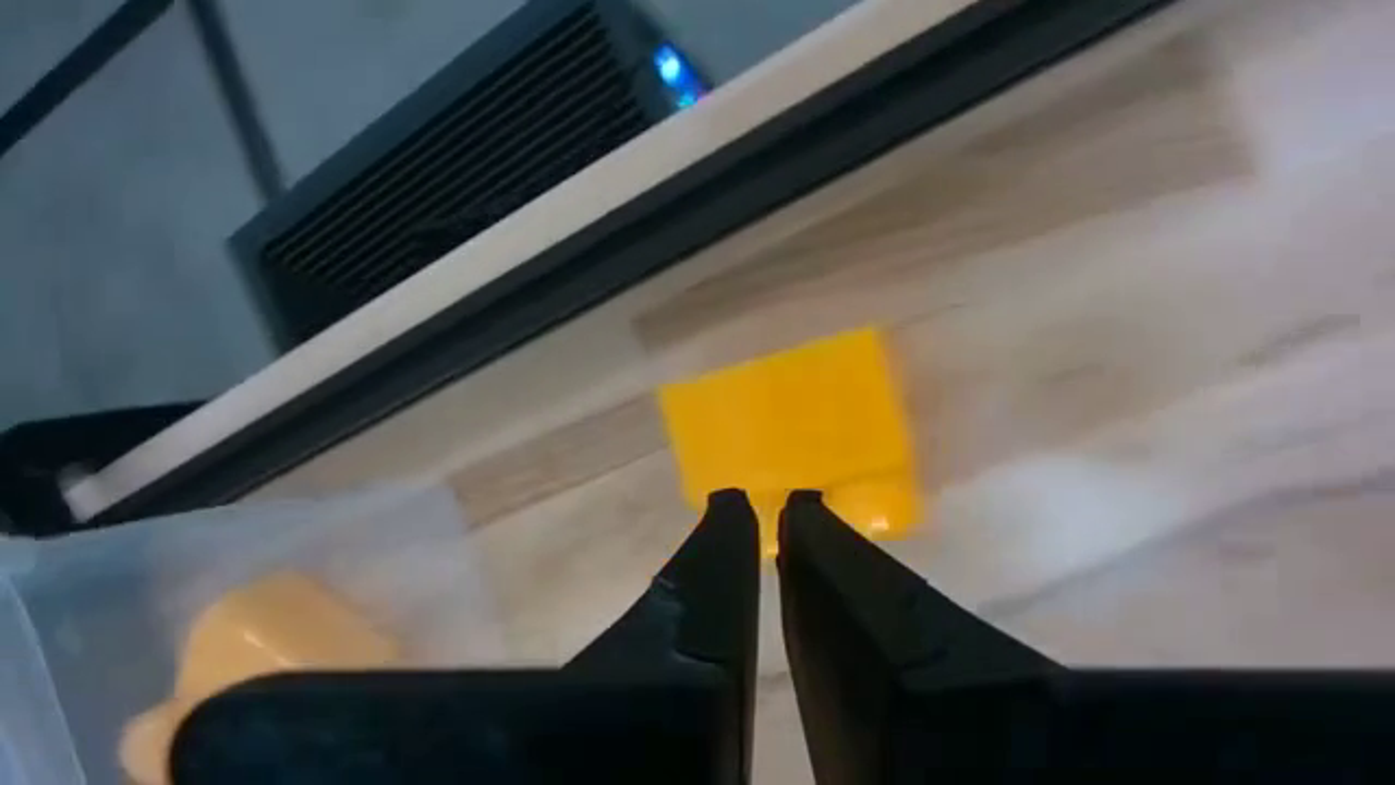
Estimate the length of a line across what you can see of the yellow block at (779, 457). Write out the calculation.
Physical span ≈ 6.3 cm
Edge pixels: (684, 484), (905, 424)
Span in the image = √((905 − 684)² + (484 − 424)²) = 229 px
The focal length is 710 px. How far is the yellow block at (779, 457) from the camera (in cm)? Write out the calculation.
Distance = focal length × physical span ÷ span in the image = 710 × 6.3 ÷ 229 = 19.5 cm
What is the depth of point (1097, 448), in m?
0.195
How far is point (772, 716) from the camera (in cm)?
23.4
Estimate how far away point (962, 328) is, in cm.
20.3
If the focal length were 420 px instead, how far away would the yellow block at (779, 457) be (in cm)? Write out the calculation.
Distance = focal length × physical span ÷ span in the image = 420 × 6.3 ÷ 229 = 11.6 cm
